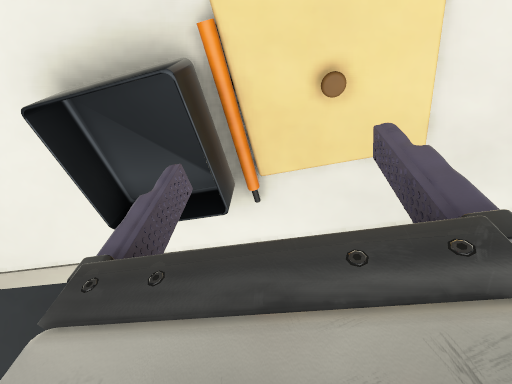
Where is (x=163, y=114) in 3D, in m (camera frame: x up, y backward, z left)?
(0.075, -0.248, 0.090)

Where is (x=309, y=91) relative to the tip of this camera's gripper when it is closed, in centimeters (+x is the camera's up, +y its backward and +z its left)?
(6.9, -7.1, -3.6)

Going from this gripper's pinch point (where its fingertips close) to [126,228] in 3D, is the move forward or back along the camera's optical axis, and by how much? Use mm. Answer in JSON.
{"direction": "back", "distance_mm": 40}

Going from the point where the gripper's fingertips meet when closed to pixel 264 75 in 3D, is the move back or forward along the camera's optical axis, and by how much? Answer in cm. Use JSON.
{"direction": "forward", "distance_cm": 6.6}

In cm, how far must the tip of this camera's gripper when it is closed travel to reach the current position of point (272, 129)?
10.2

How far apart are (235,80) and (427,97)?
16.4 cm

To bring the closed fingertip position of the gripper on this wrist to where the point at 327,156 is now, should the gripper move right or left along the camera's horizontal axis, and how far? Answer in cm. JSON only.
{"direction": "right", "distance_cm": 6.2}

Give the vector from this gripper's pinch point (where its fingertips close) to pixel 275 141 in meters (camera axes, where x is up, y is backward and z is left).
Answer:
(0.031, -0.101, -0.009)

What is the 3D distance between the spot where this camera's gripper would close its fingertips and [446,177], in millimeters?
85

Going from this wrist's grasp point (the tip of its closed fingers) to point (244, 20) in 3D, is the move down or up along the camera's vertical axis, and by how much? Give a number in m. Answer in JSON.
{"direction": "up", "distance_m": 0.112}

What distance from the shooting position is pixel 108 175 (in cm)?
28.9

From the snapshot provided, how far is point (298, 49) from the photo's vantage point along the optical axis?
0.204 metres

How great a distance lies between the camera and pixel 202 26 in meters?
0.194

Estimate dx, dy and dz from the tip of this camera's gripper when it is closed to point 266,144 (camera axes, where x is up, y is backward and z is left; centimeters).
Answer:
(2.9, -10.3, 0.0)

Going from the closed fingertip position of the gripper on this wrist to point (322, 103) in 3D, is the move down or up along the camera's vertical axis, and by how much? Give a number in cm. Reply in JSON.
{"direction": "up", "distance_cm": 6.0}

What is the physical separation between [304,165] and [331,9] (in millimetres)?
132

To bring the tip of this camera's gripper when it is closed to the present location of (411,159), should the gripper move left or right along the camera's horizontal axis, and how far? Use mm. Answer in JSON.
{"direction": "right", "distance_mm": 52}

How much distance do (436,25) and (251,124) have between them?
0.521ft

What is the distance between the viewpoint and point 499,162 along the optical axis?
0.256m

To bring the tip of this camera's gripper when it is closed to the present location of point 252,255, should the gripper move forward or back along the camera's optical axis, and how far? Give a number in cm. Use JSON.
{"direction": "back", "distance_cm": 8.6}
